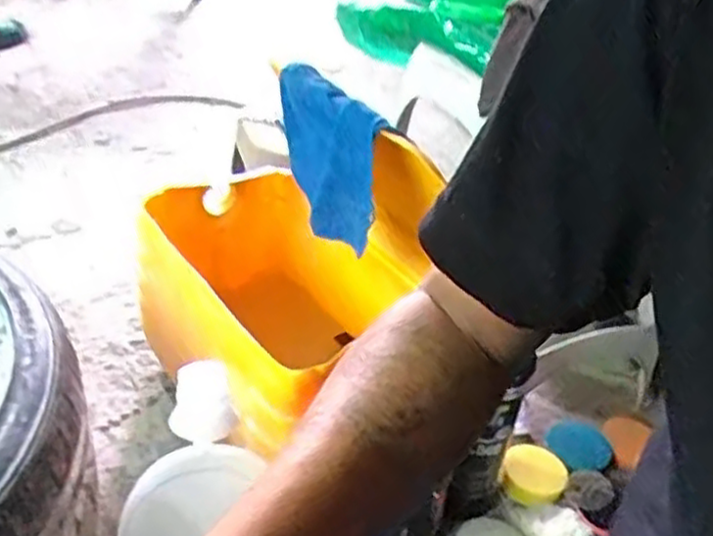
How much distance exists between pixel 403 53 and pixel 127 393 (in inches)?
21.80

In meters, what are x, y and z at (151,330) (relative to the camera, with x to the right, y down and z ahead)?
(-0.232, 0.071, 0.851)

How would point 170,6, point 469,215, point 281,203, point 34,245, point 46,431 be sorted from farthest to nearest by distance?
point 170,6 → point 34,245 → point 281,203 → point 46,431 → point 469,215

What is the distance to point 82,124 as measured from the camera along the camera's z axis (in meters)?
1.55

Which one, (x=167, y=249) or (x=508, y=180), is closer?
(x=508, y=180)

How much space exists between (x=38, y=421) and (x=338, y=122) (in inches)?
14.69

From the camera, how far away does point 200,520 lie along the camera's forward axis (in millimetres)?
740

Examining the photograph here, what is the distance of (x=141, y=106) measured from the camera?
1688mm

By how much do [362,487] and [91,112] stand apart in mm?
1445

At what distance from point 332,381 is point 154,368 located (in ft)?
2.33

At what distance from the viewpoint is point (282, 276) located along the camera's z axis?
104.6cm

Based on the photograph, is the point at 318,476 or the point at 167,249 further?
the point at 167,249

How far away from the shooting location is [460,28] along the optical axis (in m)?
0.82

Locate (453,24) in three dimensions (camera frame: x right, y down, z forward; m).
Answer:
(0.105, -0.264, 0.817)

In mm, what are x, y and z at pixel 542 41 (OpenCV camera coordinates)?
(76, -92, 308)

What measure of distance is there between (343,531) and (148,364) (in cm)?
75.9

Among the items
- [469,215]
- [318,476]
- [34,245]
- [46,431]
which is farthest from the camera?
[34,245]

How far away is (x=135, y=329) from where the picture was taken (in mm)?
1064

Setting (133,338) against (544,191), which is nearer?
(544,191)

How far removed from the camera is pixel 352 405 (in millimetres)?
350

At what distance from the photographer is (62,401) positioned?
2.134 feet

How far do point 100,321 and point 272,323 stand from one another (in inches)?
10.33

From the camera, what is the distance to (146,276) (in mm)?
862
